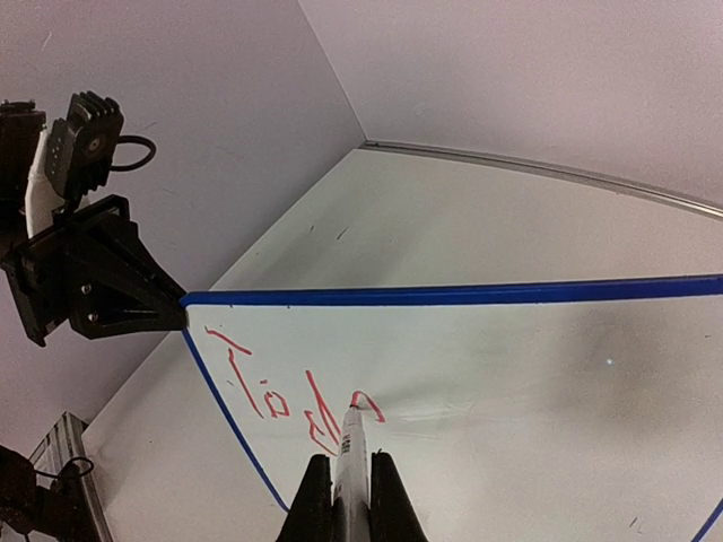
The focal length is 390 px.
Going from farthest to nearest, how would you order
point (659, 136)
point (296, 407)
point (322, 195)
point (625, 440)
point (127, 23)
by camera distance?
point (322, 195) > point (127, 23) > point (659, 136) > point (296, 407) > point (625, 440)

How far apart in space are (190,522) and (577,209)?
1.807 feet

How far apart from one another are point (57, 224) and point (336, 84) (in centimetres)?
60.0

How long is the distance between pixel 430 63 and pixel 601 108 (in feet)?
0.823

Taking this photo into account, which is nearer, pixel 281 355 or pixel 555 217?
pixel 281 355

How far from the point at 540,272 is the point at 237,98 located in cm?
50.1

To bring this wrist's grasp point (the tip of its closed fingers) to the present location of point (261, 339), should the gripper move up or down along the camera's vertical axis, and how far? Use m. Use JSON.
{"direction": "up", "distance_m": 0.020}

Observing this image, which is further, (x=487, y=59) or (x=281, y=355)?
(x=487, y=59)

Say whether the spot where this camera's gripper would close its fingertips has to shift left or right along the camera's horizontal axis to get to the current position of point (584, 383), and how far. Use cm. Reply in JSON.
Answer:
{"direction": "right", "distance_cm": 8.3}

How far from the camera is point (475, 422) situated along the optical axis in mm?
158

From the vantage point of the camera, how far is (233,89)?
0.547 metres

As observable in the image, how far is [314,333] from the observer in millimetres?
164

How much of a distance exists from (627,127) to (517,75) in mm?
153

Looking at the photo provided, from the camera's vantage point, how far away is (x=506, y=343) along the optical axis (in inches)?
5.04

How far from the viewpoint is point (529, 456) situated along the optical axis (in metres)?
0.158

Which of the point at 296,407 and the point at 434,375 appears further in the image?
the point at 296,407

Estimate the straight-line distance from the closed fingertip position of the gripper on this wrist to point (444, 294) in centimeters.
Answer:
6.4

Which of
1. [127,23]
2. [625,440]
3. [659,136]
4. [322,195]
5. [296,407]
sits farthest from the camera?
[322,195]

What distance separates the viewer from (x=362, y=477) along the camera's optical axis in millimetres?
82

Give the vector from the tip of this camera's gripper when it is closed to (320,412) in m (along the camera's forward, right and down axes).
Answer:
(0.097, -0.019, 0.020)

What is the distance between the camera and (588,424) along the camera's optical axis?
13.3cm

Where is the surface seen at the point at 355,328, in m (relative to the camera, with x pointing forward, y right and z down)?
(0.154, 0.001, 0.022)

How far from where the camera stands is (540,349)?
124 millimetres

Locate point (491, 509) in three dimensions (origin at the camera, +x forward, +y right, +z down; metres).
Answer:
(0.190, 0.082, 0.139)

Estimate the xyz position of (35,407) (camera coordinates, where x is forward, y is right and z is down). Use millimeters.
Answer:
(451, -502, 212)

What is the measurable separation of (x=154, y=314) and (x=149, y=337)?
43.5 centimetres

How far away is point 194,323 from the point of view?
20.0 centimetres
